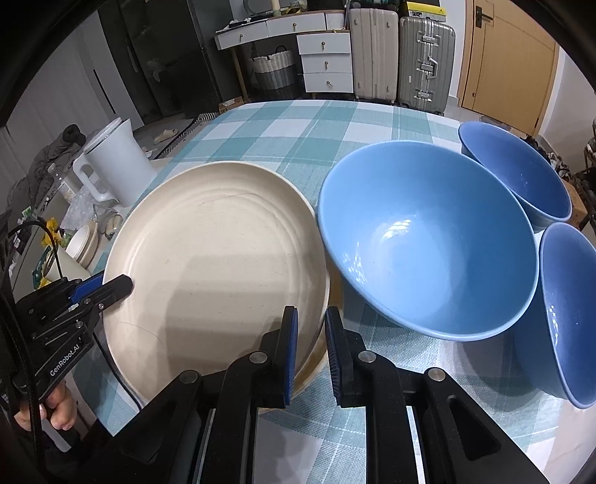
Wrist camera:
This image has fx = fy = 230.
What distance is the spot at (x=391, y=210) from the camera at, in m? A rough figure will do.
0.22 meters.

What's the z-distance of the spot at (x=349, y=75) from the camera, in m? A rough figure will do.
1.31 meters.

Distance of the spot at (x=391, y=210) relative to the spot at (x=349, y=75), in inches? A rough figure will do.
68 inches.

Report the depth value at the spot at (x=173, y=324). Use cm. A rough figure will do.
15 centimeters.

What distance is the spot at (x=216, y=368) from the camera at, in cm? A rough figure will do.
14 centimeters.

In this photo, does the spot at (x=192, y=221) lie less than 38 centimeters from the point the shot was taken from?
Yep.

